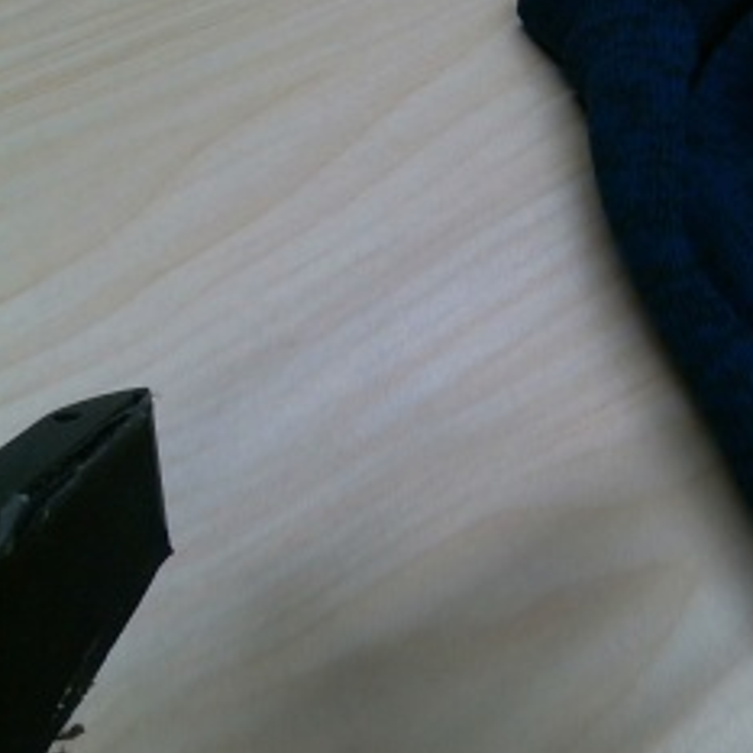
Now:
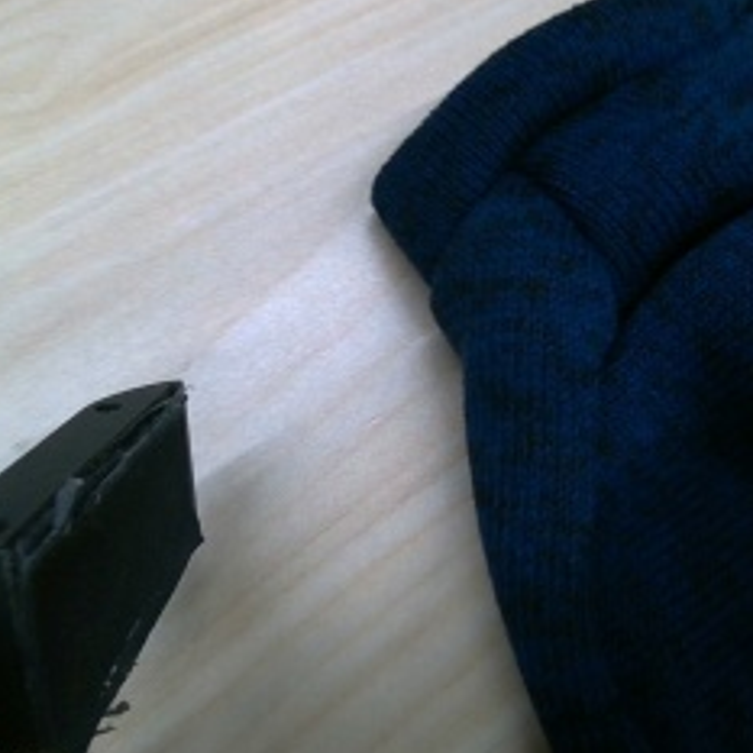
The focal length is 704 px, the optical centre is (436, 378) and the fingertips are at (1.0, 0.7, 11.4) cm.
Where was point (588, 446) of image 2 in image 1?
[690, 151]
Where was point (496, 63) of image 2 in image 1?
out of view
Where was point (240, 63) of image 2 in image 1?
out of view
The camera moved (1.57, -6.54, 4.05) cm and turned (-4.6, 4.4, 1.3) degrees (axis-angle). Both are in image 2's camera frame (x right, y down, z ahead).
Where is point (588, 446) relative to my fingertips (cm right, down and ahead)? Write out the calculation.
In image 1: (690, 151)
Lens distortion: small
Without the rotation = (690, 151) rotated by (4.6, -4.4, -1.3) degrees = (631, 88)
Disparity in y = 88 − 446 = -358 px
Pixels from centre = 88 − 378 = -290 px
Depth = (focal length × move down − pixels from centre × move ahead) / disparity = (704 × (-6.54) − (-290) × 4.05) / (-358) = (-4604.16 − (-1174.5)) / (-358) = -3429.66 / (-358) = 9.6 cm
Right of the camera = (x − centre x) × depth / focal length = (588 − 436) × 9.6 / 704 = 2.1 cm
Down from the camera = (y − centre y) × depth / focal length = (446 − 378) × 9.6 / 704 = 0.9 cm
Offset = (right, down, depth) − fingertips = (2.1, 0.9, 9.6) − (1.0, 0.7, 11.4) = (1.1, 0.2, -1.8) cm
Between the fingers? yes
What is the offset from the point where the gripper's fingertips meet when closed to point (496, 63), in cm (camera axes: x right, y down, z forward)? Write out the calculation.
In image 1: out of view, so can't triangulate
Depth by eye ≈ 10.1 cm
Right of the camera = (x − centre x) × depth / focal length = (496 − 436) × 10.1 / 704 = 0.9 cm
Down from the camera = (y − centre y) × depth / focal length = (63 − 378) × 10.1 / 704 = -4.5 cm
Offset = (right, down, depth) − fingertips = (0.9, -4.5, 10.1) − (1.0, 0.7, 11.4) = (-0.1, -5.2, -1.3) cm
Between the fingers? no
